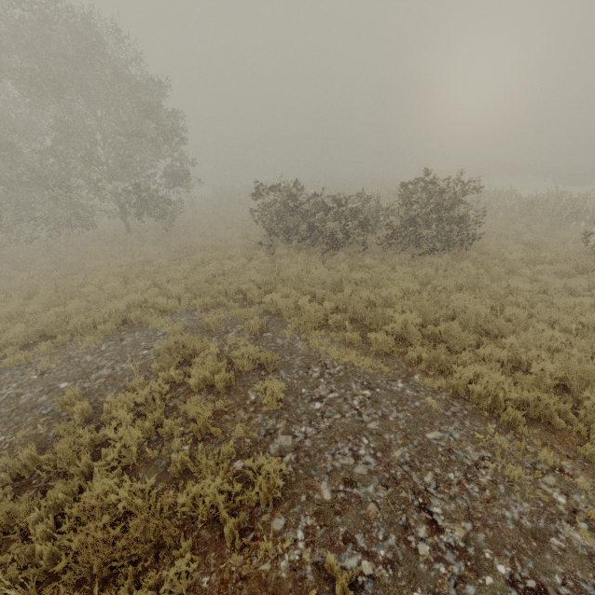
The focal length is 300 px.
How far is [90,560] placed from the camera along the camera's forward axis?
3520 millimetres

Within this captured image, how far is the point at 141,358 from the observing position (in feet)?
25.3

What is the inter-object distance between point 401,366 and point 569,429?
113 inches

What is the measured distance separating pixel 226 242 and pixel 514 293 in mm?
14204

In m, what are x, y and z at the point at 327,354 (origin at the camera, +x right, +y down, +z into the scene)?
(0.75, 1.41, 7.35)

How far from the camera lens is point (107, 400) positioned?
6.36m

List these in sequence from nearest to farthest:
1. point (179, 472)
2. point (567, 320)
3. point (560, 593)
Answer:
point (560, 593)
point (179, 472)
point (567, 320)

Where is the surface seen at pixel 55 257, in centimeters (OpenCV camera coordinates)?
(-1285, -211, 1584)

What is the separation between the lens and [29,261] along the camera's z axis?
16.0 metres

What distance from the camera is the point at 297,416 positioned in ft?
18.5

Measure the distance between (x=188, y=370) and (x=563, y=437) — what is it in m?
7.15

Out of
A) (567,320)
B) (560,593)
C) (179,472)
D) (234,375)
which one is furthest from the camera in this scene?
(567,320)

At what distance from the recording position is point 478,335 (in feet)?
23.3

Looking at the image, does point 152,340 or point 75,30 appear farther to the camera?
point 75,30

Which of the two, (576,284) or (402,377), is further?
(576,284)

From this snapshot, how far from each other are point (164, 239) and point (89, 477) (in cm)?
1652

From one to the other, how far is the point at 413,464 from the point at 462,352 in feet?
10.9

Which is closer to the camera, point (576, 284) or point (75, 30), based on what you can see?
point (576, 284)

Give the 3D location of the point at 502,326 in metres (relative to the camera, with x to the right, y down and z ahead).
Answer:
(4.71, 0.67, 6.87)

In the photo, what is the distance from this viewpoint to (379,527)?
3859 millimetres

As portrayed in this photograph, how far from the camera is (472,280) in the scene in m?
9.69

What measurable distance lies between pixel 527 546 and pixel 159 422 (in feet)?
19.0

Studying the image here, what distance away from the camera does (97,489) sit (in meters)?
3.98
